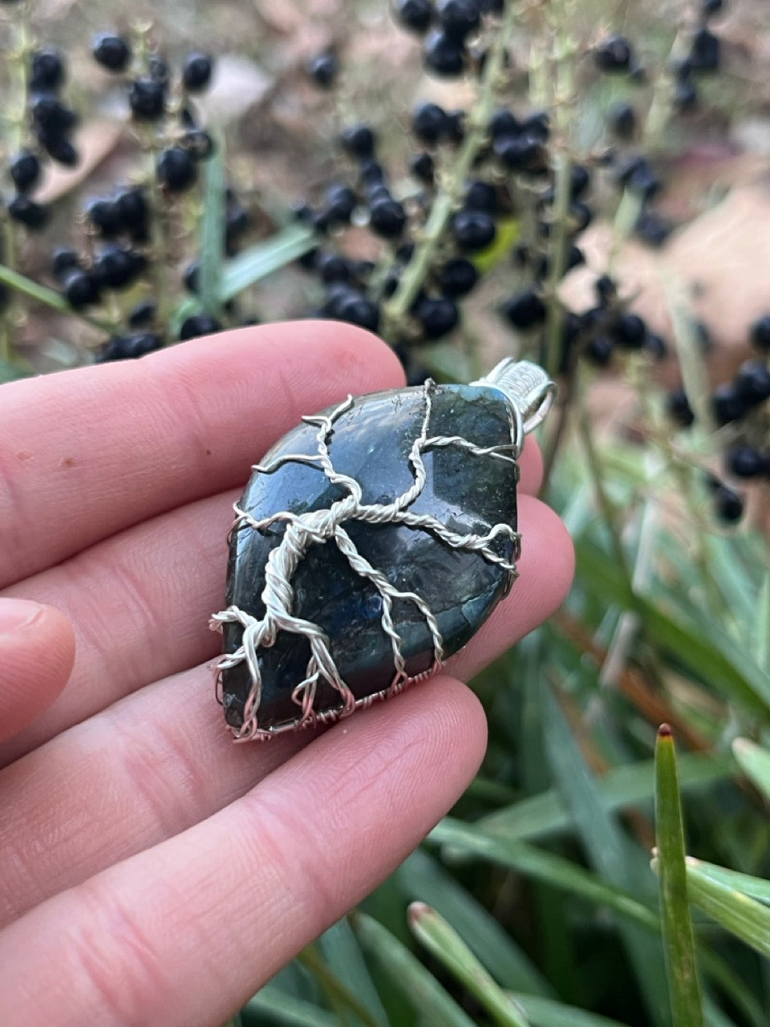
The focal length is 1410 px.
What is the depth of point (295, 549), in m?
0.130
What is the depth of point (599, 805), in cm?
15.0
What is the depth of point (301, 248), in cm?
16.6
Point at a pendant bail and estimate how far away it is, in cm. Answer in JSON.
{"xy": [523, 389], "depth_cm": 14.6}
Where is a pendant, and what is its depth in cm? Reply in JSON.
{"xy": [370, 546], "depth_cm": 13.2}
